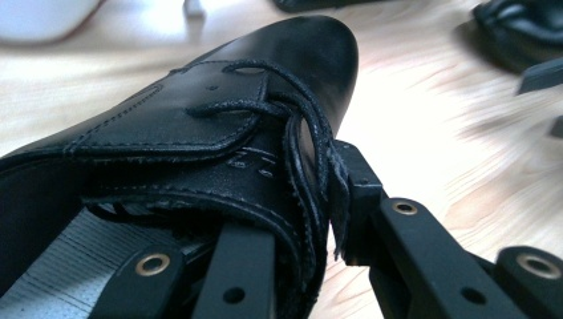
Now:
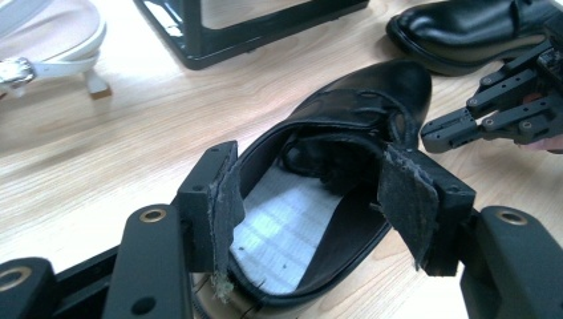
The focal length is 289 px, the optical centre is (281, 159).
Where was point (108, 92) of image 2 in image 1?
[202, 17]
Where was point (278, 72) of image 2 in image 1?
[361, 34]
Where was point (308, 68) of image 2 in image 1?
[390, 37]
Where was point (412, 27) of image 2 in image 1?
[502, 14]
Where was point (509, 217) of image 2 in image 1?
on the gripper
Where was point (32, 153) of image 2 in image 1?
[129, 57]
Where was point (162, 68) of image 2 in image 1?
[253, 6]
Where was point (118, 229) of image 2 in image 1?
hidden
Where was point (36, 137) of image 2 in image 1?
[133, 43]
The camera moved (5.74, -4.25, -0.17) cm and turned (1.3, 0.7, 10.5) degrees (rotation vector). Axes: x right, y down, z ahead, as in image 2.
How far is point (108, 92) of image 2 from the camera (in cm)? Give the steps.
In image 1: (202, 17)
Lens distortion: small
With the camera's turn undone = (202, 17) rotated by (-1.3, -0.7, -10.5) degrees = (175, 41)
Disparity in x = 175 - 108 = 67 px
Pixels from centre = 175 - 281 = -106 px
Depth = (focal length · move right - pixels from centre · move ahead) / disparity = (289 · 5.74 - (-106) · (-0.17)) / 67 = (1658.86 - 18.02) / 67 = 1640.84 / 67 = 24.5 cm
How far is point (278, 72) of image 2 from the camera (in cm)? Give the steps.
In image 1: (361, 34)
Lens distortion: small
With the camera's turn undone = (361, 34) rotated by (-1.3, -0.7, -10.5) degrees = (333, 30)
Disparity in x = 333 - 278 = 55 px
Pixels from centre = 333 - 281 = 52 px
Depth = (focal length · move right - pixels from centre · move ahead) / disparity = (289 · 5.74 - 52 · (-0.17)) / 55 = (1658.86 - (-8.84)) / 55 = 1667.7 / 55 = 30.3 cm
